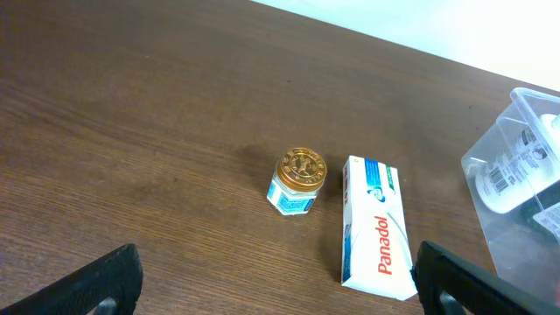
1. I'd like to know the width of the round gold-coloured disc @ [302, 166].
0.037 metres
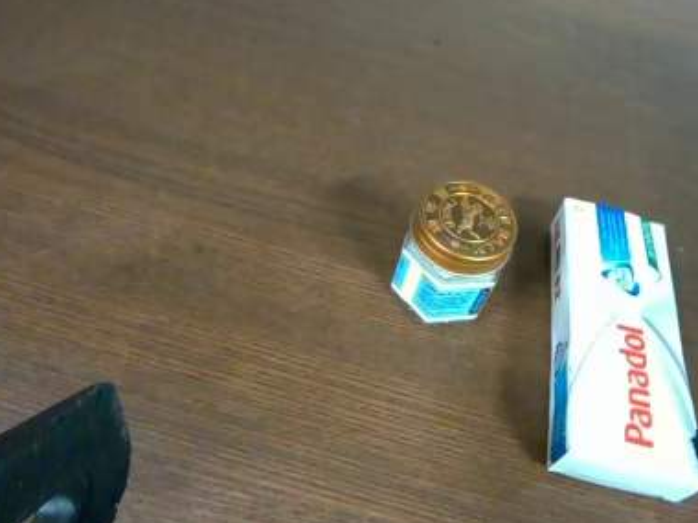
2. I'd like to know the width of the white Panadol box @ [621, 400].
0.050 metres
